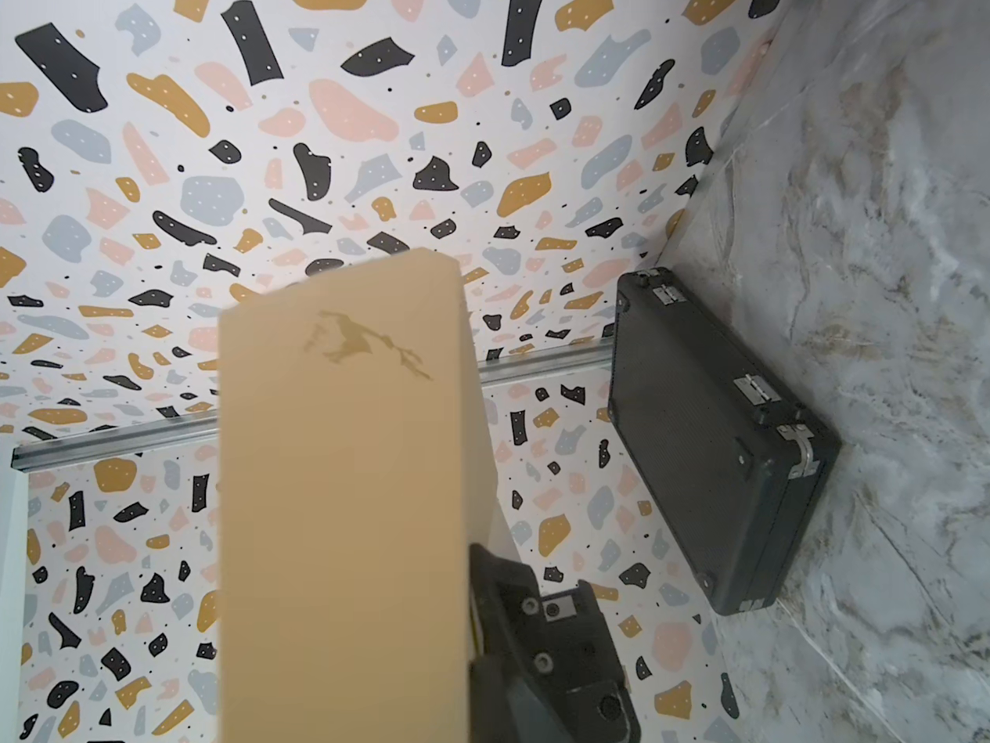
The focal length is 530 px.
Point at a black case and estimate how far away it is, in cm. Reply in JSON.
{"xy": [732, 450], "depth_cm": 43.0}
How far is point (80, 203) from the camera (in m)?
0.443
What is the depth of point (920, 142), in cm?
29.9
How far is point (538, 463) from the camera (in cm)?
81.8
